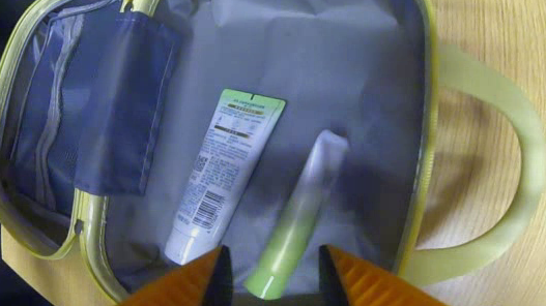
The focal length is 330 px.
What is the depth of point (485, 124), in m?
0.197
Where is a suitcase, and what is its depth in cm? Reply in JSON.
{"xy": [421, 40], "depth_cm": 17.0}
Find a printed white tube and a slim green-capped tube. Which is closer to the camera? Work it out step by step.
Printed white tube: pixel (224, 174), depth ≈ 22.7 cm
Slim green-capped tube: pixel (300, 211), depth ≈ 20.0 cm
Depths: 20.0 < 22.7
Answer: slim green-capped tube
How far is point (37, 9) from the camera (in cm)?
30.1
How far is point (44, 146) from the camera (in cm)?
29.1
